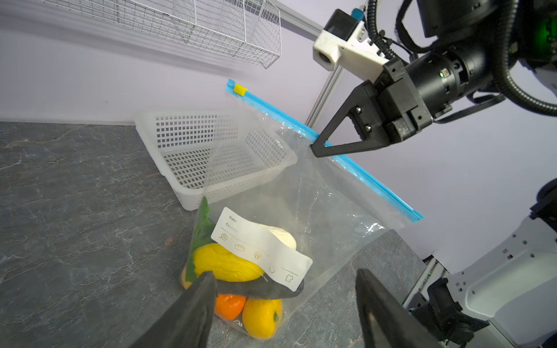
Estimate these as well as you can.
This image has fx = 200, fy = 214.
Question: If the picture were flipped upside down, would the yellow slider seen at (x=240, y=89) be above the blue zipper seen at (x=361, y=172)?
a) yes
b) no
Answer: b

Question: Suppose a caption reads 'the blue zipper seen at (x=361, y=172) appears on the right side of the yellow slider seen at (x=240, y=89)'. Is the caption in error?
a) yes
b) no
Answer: b

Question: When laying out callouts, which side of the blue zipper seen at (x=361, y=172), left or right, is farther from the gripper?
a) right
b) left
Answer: a

